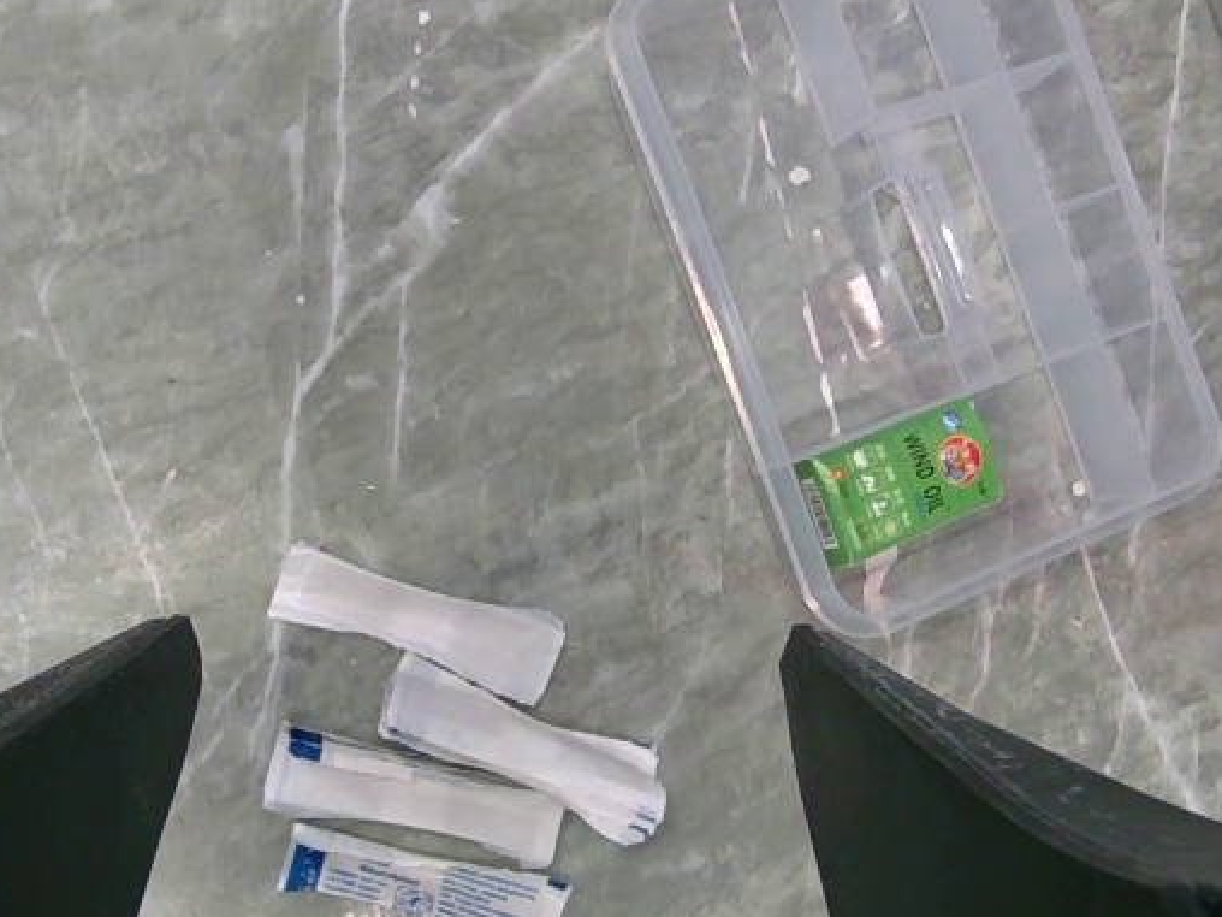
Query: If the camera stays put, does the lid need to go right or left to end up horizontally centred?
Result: Left.
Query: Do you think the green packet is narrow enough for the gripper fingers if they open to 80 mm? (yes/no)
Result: Yes.
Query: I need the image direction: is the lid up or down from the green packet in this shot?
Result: Up.
